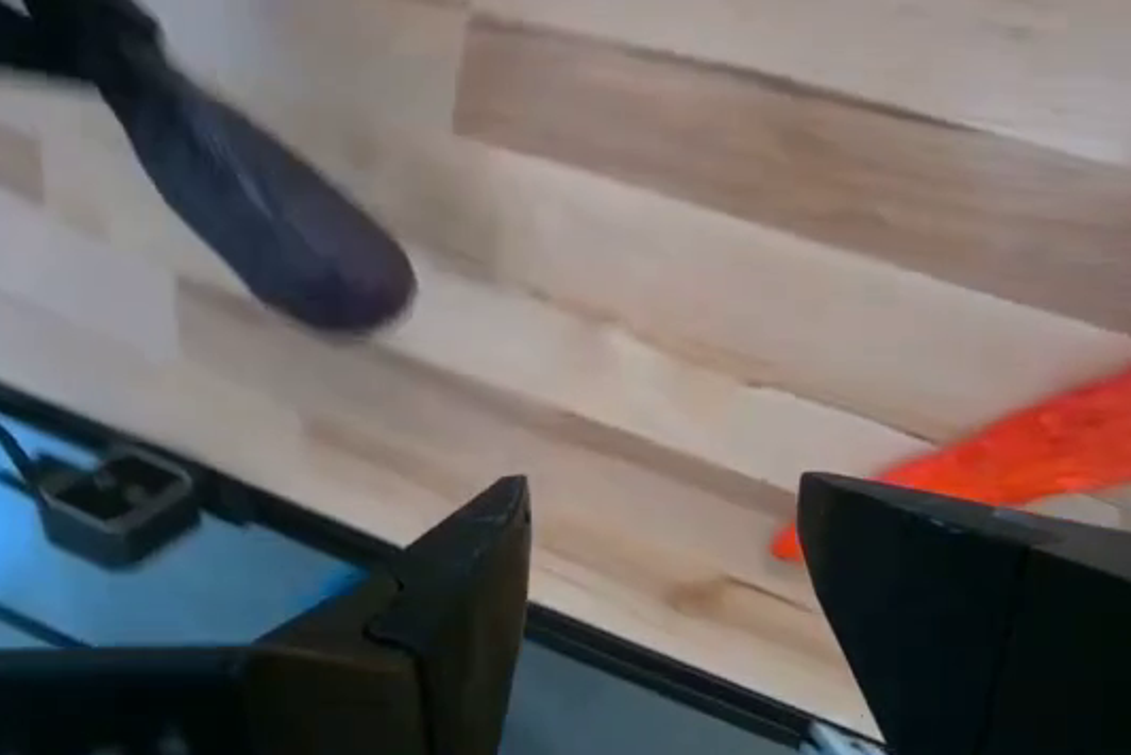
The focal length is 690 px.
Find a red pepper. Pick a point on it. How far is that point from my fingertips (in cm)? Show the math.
Where the fingertips would meet: at (671, 502), depth ~ 10.9 cm
Red pepper: at (1059, 449), depth ~ 20.4 cm
Ahead = object depth - fingertip depth = 20.4 - 10.9 = 9.5 cm
Right of the fingertips ~ 12.5 cm
Down from the fingertips ~ 0.1 cm
Distance = sqrt(ahead**2 + right**2 + down**2) = sqrt(9.5**2 + 12.5**2 + 0.1**2) = 15.7 cm
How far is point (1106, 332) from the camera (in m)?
0.207
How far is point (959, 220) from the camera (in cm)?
20.8
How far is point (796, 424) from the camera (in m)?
0.244
